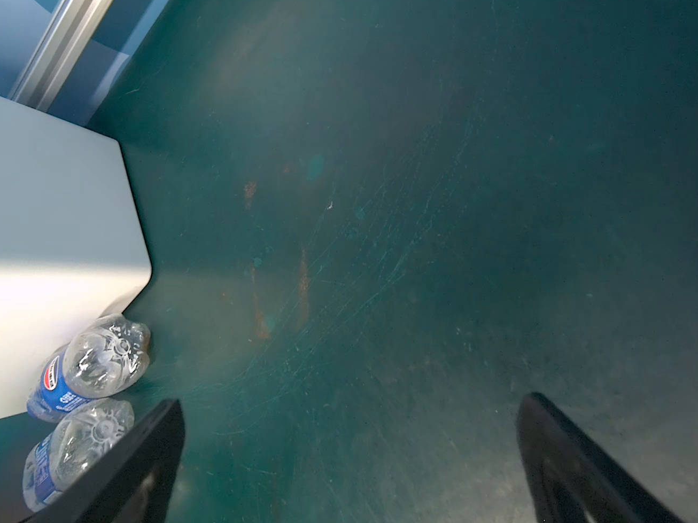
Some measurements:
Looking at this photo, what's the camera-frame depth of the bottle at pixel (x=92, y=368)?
29.6 centimetres.
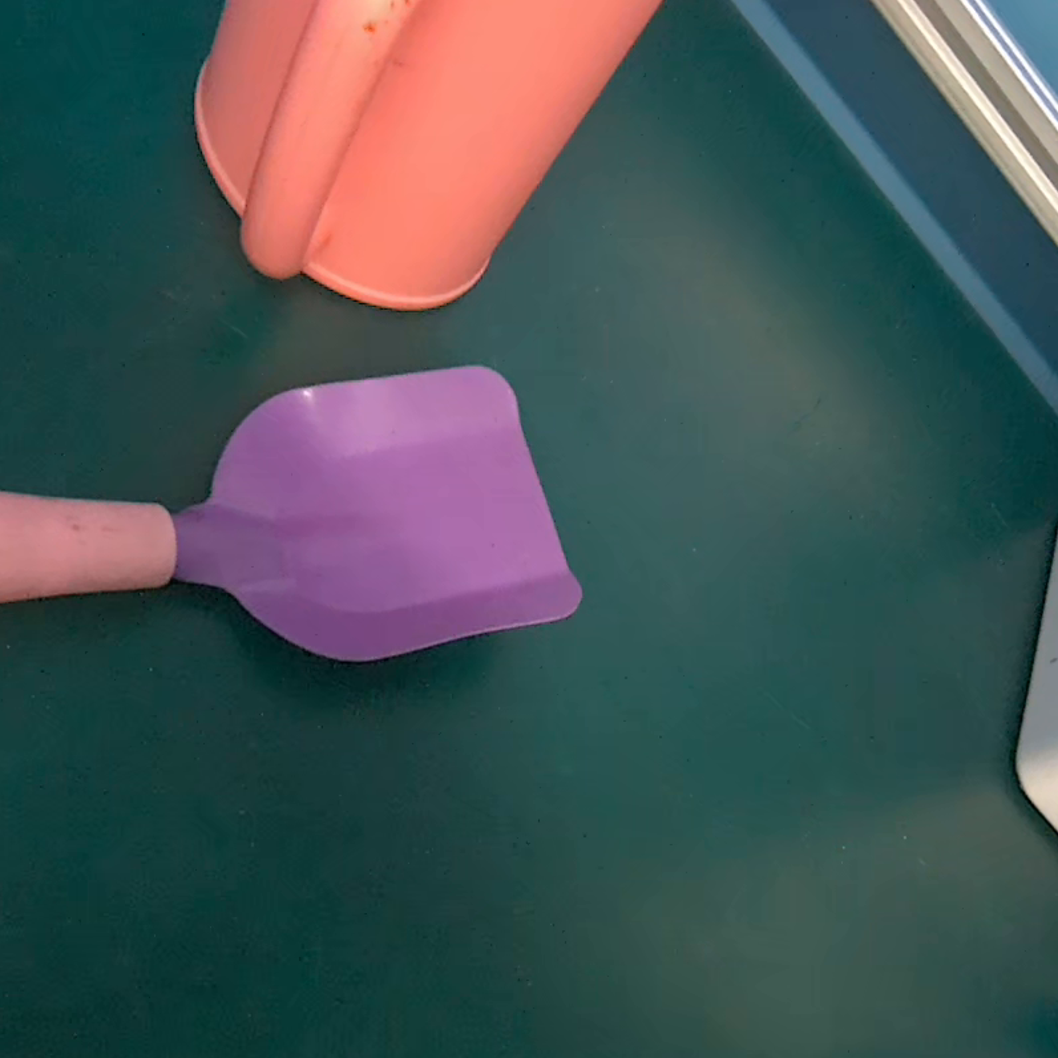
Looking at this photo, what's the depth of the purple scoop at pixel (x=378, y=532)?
22.1 centimetres.
